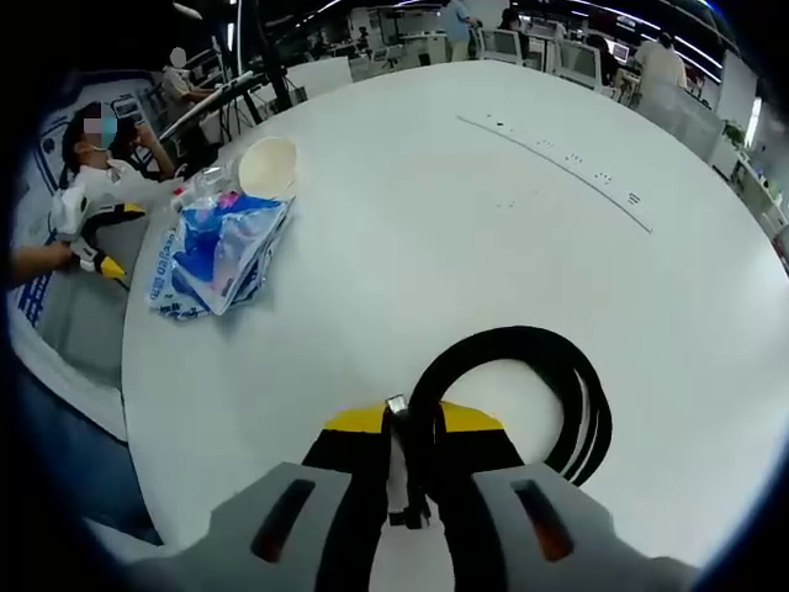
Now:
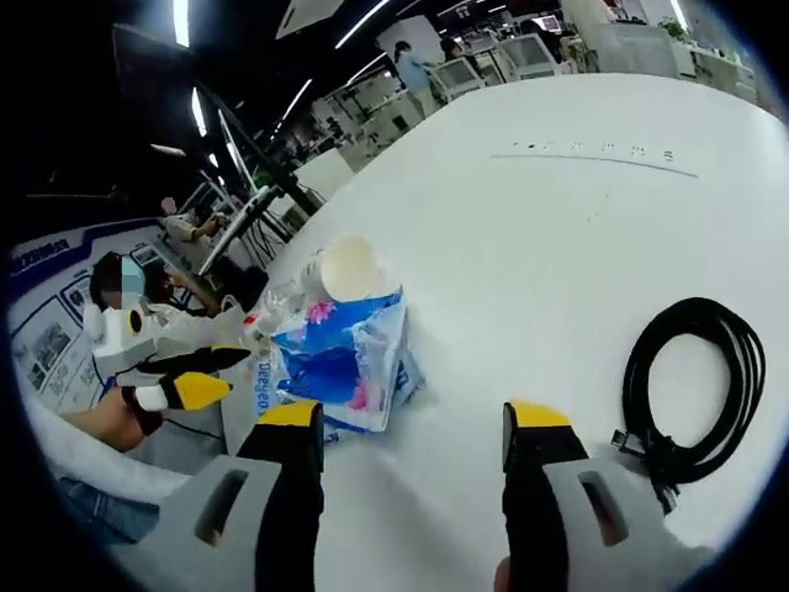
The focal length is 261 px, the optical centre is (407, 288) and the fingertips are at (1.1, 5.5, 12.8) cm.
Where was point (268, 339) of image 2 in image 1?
[181, 212]
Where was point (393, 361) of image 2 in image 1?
[251, 258]
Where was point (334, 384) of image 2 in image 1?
[208, 264]
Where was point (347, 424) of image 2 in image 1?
[202, 301]
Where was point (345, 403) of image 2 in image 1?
[208, 283]
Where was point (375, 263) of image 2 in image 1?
[293, 169]
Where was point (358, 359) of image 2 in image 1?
[218, 245]
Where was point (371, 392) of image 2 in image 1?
[222, 278]
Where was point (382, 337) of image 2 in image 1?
[248, 233]
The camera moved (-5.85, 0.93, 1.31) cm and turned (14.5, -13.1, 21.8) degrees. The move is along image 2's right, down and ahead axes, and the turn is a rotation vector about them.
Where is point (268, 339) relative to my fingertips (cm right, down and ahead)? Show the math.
In image 1: (181, 212)
Lens distortion: too large to triangulate
Depth: about 30.3 cm
Right of the camera: about -18.3 cm
Down from the camera: about 6.7 cm
Offset = (right, down, depth) - fingertips = (-18.3, 6.7, 30.3) - (1.1, 5.5, 12.8) = (-19.4, 1.2, 17.5) cm
If I closed now, would that point be between the fingertips? no
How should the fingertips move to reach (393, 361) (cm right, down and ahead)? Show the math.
In image 1: (251, 258)
Lens distortion: too large to triangulate
Depth: about 16.7 cm
Right of the camera = (x - centre x) * depth / focal length = (393 - 407) * 16.7 / 261 = -0.9 cm
Down from the camera = (y - centre y) * depth / focal length = (361 - 288) * 16.7 / 261 = 4.7 cm
Offset = (right, down, depth) - fingertips = (-0.9, 4.7, 16.7) - (1.1, 5.5, 12.8) = (-2.0, -0.8, 3.9) cm
If I closed now, would that point be between the fingertips? no
